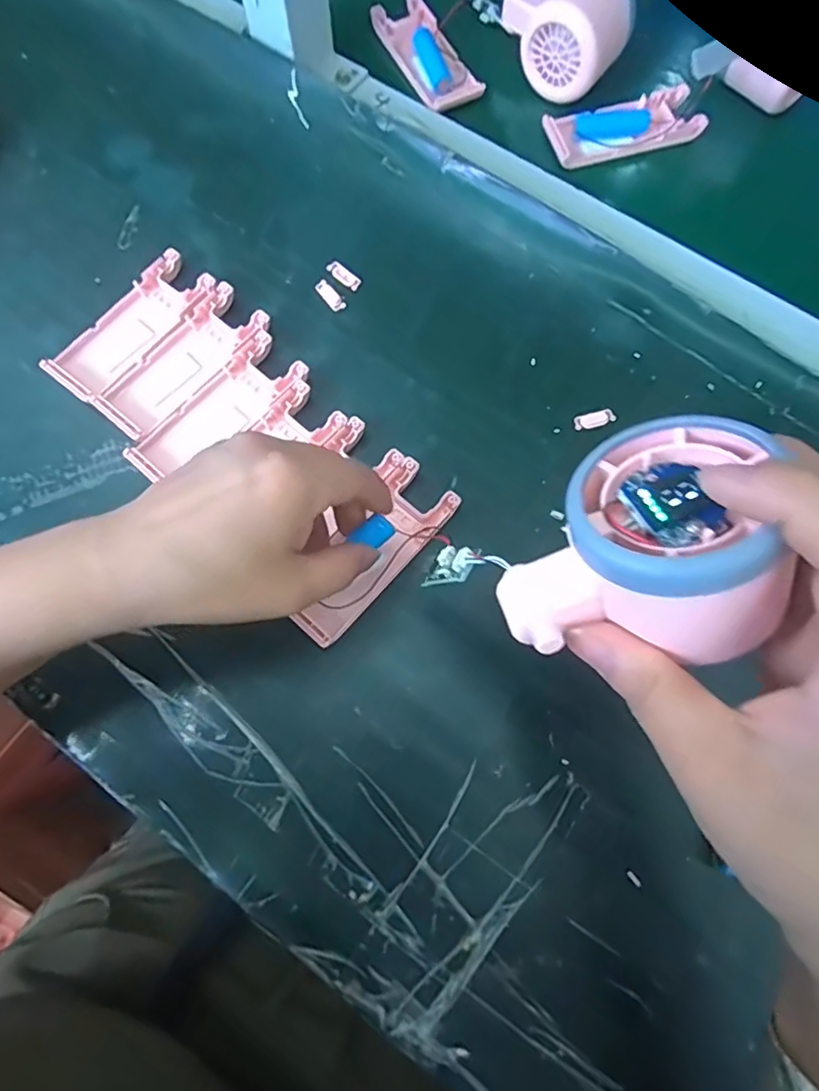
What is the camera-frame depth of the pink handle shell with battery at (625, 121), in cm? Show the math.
Edge pixels: (552, 150), (704, 113)
True size across the view ~ 10.6 cm
Apparent size = sqrt((704 - 552)**2 + (150 - 113)**2) = 156 px
Focal length ~ 580 px
Distance from the camera = focal length * true size / apparent size = 580 * 10.6 / 156 = 39.4 cm
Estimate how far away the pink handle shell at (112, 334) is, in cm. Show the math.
Edge pixels: (48, 374), (181, 256)
True size across the view ~ 10.6 cm
Apparent size = sqrt((181 - 48)**2 + (374 - 256)**2) = 178 px
Distance from the camera = focal length * true size / apparent size = 580 * 10.6 / 178 = 34.5 cm
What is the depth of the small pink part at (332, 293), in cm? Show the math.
Edge pixels: (318, 282), (342, 310)
True size across the view ~ 2.3 cm
Apparent size = sqrt((342 - 318)**2 + (310 - 282)**2) = 37 px
Distance from the camera = focal length * true size / apparent size = 580 * 2.3 / 37 = 36.1 cm
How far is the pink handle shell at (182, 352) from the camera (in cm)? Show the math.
Edge pixels: (124, 433), (260, 311)
True size across the view ~ 10.6 cm
Apparent size = sqrt((260 - 124)**2 + (433 - 311)**2) = 183 px
Distance from the camera = focal length * true size / apparent size = 580 * 10.6 / 183 = 33.6 cm
